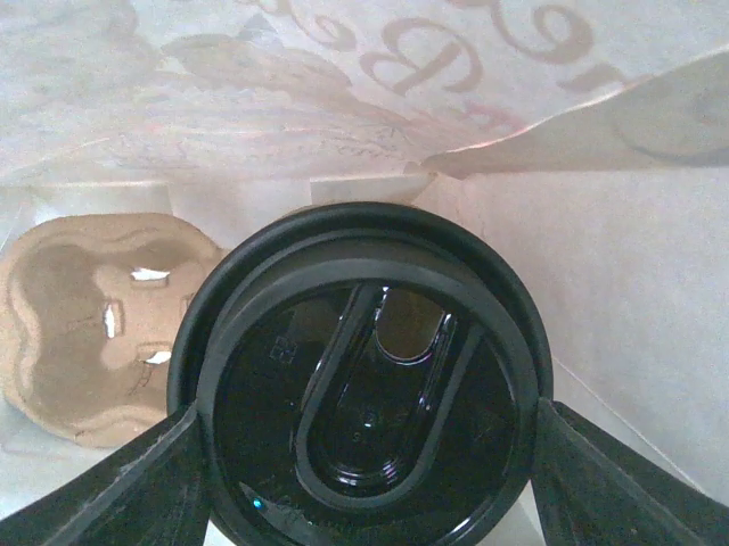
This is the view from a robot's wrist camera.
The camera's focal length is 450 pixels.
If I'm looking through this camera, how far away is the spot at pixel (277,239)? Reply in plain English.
The estimated depth of the spot at pixel (277,239) from the camera is 9.2 centimetres.
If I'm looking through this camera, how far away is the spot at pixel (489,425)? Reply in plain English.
The estimated depth of the spot at pixel (489,425) from the camera is 8.8 centimetres.
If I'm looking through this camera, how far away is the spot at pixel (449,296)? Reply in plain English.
The estimated depth of the spot at pixel (449,296) from the camera is 8.2 centimetres.
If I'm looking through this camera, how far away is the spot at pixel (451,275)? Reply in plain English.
The estimated depth of the spot at pixel (451,275) from the camera is 8.2 centimetres.
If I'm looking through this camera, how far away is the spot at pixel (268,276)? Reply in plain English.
The estimated depth of the spot at pixel (268,276) from the camera is 8.4 centimetres.
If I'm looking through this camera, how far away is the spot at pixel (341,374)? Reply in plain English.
The estimated depth of the spot at pixel (341,374) from the camera is 8.6 centimetres.
